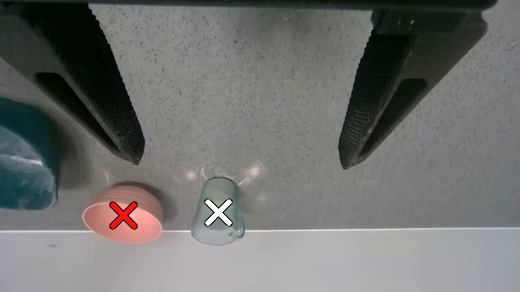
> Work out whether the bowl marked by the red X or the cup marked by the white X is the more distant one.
bowl
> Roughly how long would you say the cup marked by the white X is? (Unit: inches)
5.0
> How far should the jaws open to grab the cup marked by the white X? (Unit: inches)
3.5
